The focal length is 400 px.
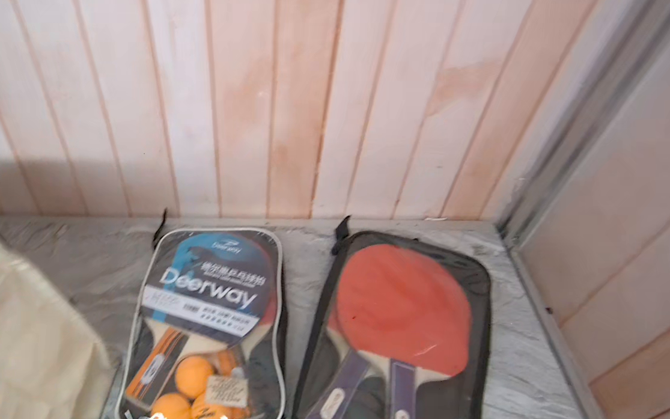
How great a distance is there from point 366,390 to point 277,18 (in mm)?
370

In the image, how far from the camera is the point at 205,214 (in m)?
0.600

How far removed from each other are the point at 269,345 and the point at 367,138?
283 millimetres

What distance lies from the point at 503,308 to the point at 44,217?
2.115 ft

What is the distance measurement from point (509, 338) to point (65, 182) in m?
0.615

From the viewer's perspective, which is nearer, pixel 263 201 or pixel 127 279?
pixel 127 279

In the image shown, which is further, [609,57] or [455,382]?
[609,57]

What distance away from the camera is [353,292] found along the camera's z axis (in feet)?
1.585

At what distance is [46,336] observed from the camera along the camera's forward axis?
27.5 centimetres

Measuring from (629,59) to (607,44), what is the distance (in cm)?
2.8

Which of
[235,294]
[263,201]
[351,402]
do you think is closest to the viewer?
[351,402]

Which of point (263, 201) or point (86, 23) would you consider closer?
point (86, 23)

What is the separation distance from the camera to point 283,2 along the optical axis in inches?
17.48

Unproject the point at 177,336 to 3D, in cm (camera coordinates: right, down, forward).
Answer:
(-17.2, 12.9, 40.5)

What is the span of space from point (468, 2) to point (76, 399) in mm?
528

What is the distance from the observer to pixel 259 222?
1.938ft

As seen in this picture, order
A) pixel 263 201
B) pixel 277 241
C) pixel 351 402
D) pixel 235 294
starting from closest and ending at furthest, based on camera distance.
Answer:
pixel 351 402 → pixel 235 294 → pixel 277 241 → pixel 263 201

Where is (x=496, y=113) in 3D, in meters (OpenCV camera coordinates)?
(0.183, -0.103, 0.572)

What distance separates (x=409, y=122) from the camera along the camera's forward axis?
0.559m

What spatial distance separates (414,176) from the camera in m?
0.615

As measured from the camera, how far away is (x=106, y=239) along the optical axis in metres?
0.519

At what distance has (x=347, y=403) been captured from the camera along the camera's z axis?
391mm

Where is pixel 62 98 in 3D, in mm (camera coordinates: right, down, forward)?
(-340, -133, 460)
